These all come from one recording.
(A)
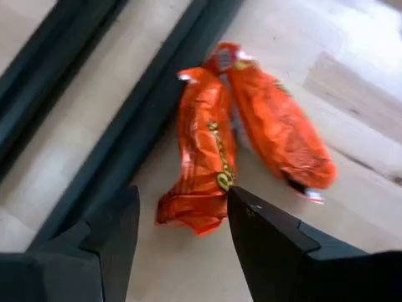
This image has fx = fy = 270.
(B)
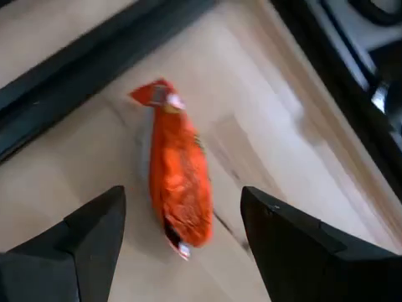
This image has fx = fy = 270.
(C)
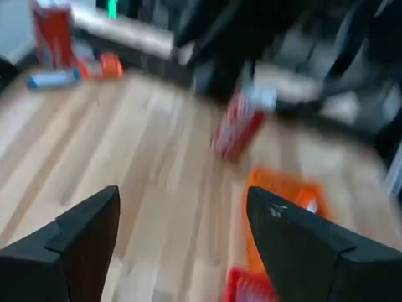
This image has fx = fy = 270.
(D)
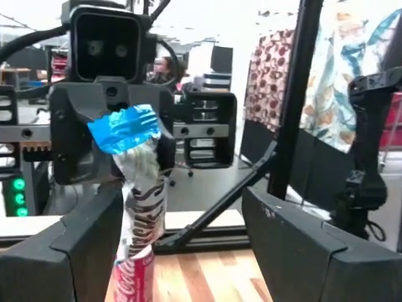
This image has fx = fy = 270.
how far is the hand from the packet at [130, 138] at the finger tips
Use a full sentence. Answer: The distance from the fingertips to the packet at [130, 138] is 3.6cm.
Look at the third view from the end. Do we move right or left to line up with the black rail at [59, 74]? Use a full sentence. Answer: With the gripper as reference, the black rail at [59, 74] sits to the left.
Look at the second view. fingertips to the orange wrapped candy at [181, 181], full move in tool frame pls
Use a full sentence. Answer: Using the gripper's own axes, the move from the fingertips to the orange wrapped candy at [181, 181] is 0.1cm to the left, 0.3cm up and 1.3cm forward.
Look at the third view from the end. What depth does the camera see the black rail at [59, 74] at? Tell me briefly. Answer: The black rail at [59, 74] is at a depth of 12.3cm.
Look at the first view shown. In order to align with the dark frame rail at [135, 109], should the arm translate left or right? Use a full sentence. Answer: The side of the gripper that the dark frame rail at [135, 109] is on is the left.
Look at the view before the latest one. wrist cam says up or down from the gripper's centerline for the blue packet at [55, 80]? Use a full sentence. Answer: Per the wrist feed, pointing the jaws at the blue packet at [55, 80] needs a move up.
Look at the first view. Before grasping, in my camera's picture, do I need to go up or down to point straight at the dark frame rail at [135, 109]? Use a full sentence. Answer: From the wrist cam's viewpoint, getting the tool on the dark frame rail at [135, 109] means going up.
